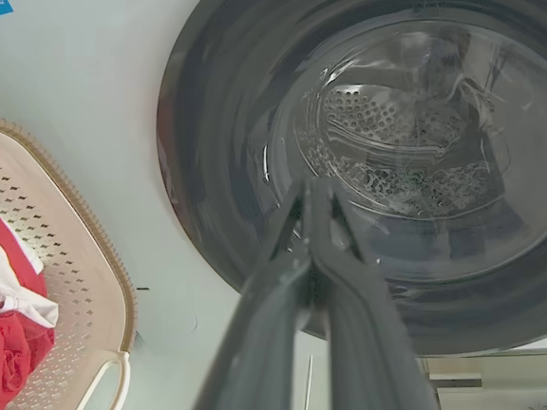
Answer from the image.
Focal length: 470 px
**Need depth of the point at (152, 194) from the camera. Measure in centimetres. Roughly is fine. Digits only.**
52

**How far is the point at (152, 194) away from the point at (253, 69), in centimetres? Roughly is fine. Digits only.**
20

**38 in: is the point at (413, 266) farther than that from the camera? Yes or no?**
No

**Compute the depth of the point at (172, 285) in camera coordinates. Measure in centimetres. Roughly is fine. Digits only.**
61

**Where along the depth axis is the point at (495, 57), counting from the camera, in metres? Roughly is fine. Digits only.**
0.36

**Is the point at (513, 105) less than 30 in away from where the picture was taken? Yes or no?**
Yes

